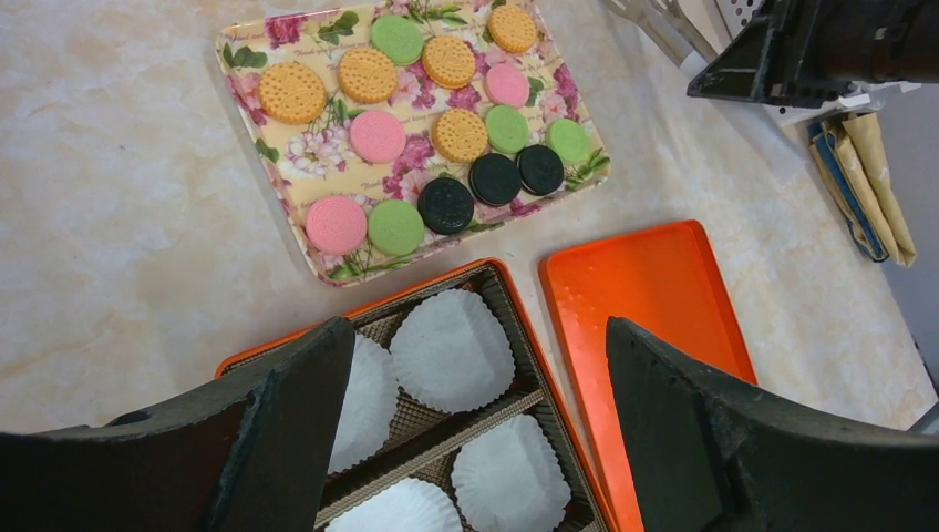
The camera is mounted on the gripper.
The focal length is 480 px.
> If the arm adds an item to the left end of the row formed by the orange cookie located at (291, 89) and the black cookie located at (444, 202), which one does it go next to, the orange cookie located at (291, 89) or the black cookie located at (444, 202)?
the orange cookie
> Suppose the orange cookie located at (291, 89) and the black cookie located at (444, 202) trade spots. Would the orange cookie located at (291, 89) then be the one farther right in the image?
yes
